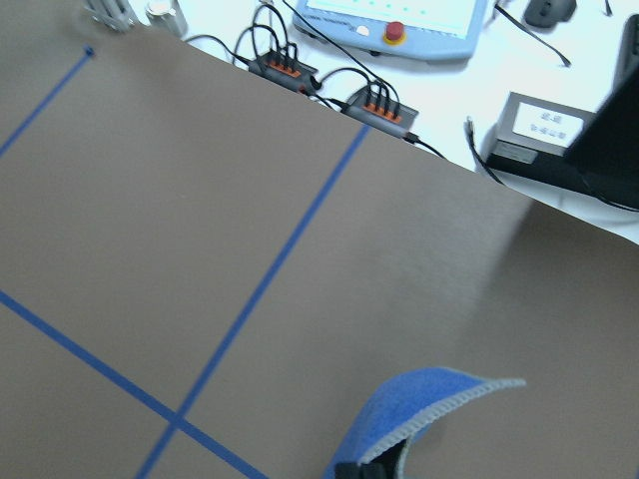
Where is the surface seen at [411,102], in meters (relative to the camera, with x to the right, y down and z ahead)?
(0.140, -0.208, 0.707)

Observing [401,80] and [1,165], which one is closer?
[1,165]

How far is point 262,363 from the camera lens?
18.85 inches

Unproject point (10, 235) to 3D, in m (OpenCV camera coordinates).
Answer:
(-0.375, -0.004, 0.556)

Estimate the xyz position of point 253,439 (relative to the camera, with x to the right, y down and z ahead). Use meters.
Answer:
(-0.066, 0.198, 0.452)

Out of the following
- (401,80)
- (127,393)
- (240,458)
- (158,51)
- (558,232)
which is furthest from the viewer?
(401,80)

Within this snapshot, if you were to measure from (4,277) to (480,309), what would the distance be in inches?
21.21

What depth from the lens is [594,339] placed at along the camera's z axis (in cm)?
46.6

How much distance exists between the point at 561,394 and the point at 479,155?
34.8 cm

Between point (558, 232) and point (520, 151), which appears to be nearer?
point (558, 232)

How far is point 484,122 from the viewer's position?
684mm

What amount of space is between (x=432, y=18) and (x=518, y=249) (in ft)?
1.417

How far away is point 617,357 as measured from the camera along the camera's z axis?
45.8 cm

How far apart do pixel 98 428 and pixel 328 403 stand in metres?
0.234

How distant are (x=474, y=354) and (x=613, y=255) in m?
0.190

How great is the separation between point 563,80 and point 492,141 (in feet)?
0.609

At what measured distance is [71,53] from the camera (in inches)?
25.94

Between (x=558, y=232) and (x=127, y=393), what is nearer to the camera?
(x=127, y=393)

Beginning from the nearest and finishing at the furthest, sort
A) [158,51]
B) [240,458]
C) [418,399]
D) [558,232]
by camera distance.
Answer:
[418,399]
[240,458]
[558,232]
[158,51]

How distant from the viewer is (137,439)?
0.459 meters

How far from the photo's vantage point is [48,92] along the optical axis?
63.6 centimetres

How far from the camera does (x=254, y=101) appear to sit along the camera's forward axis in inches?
23.84

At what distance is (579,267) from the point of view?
19.44 inches
